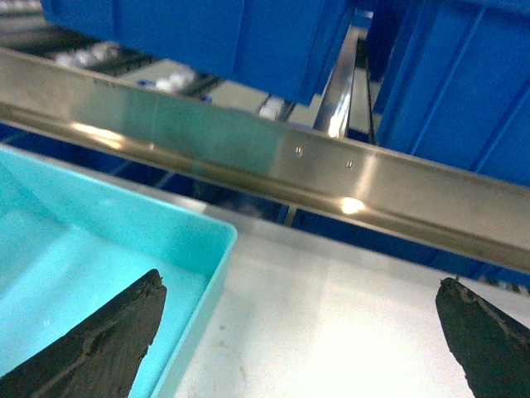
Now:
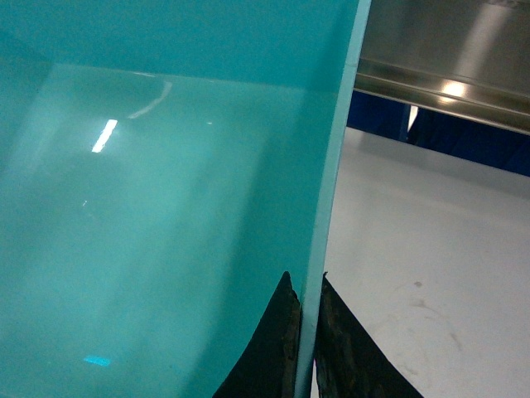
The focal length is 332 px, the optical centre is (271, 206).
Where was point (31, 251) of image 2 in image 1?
out of view
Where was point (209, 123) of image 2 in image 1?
out of view
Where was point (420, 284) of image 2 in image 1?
[223, 328]
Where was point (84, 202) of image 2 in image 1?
out of view
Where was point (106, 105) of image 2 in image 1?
out of view
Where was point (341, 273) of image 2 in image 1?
hidden
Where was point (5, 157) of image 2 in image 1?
out of view
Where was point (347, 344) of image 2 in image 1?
on the gripper
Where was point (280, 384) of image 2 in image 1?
on the gripper
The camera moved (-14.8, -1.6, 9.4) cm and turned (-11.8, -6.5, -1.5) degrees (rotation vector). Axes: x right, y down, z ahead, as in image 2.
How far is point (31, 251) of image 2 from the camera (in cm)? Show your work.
In image 1: out of view, so can't triangulate
Estimated depth ≈ 20.5 cm
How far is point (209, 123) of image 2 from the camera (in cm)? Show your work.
In image 1: out of view, so can't triangulate
Estimated depth ≈ 21.3 cm
